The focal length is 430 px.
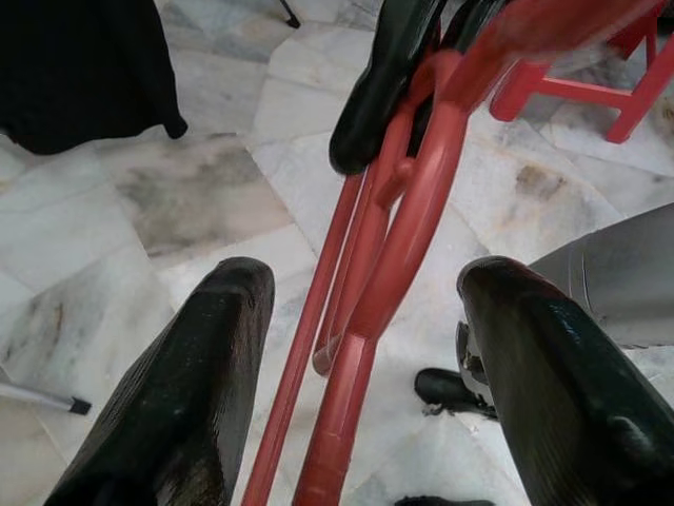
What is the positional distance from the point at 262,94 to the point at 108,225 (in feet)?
1.62

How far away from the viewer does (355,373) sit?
0.08 metres

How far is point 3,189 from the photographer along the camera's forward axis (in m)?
0.99

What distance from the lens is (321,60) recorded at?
44.72 inches

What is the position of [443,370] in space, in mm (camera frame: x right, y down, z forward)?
(201, 226, 798)

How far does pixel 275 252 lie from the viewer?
913mm

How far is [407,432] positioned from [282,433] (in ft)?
2.26

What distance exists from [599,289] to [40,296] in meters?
1.01

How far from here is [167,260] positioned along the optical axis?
2.986ft

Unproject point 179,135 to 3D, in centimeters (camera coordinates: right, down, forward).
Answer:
(-37.3, -27.3, 99.6)

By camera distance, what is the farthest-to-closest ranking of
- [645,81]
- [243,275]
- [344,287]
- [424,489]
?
[645,81], [424,489], [344,287], [243,275]

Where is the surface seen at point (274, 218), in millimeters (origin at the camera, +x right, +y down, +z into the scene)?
(-142, -72, 946)

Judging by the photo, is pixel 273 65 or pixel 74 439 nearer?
pixel 74 439

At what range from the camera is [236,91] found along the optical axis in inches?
43.16

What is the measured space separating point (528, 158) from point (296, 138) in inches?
22.10

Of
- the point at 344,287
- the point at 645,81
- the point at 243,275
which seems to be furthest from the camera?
the point at 645,81

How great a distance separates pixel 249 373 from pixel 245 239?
866 millimetres

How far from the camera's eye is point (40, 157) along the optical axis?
3.343 ft

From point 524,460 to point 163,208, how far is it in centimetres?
99.4

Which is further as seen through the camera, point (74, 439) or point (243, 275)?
point (74, 439)

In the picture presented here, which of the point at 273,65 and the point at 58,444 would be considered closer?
the point at 58,444

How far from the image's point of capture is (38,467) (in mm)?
756

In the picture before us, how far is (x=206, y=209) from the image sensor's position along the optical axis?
958mm
